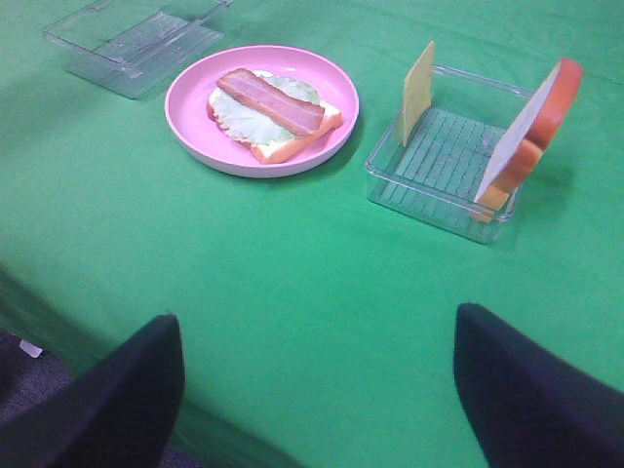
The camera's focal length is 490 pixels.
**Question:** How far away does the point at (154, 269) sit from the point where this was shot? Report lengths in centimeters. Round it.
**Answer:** I'd say 41 cm.

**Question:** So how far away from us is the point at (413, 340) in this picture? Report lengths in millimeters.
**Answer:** Around 376 mm.

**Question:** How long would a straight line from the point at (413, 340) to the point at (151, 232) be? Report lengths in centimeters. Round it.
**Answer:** Looks like 24 cm.

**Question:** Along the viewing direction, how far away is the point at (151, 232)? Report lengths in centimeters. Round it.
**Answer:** I'd say 44 cm.

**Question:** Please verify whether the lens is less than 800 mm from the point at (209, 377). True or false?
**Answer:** True.

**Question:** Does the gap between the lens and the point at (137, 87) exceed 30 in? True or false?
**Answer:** False.

